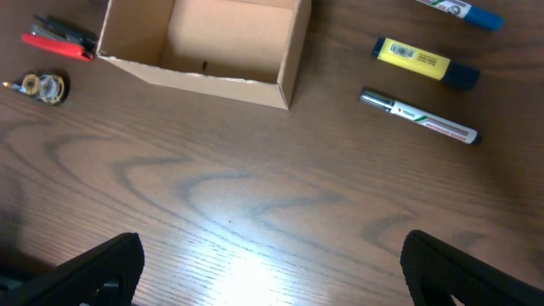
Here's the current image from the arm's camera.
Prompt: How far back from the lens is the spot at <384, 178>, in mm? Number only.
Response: 321

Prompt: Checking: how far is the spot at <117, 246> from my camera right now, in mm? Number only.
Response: 83

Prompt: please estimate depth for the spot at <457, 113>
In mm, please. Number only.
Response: 316

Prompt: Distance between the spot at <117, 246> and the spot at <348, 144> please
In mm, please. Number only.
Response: 287

